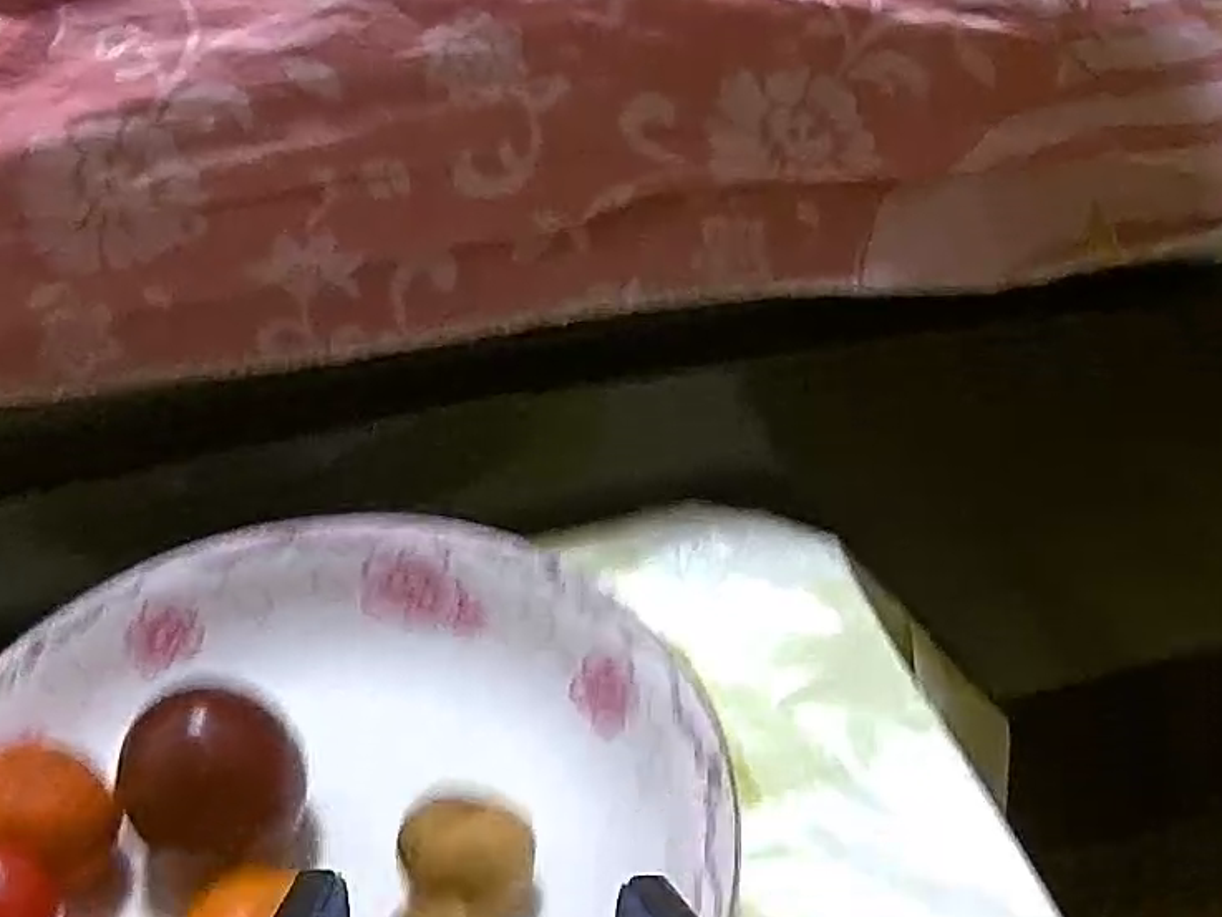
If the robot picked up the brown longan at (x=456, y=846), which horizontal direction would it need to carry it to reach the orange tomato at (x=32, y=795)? left
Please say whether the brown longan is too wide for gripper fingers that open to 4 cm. nope
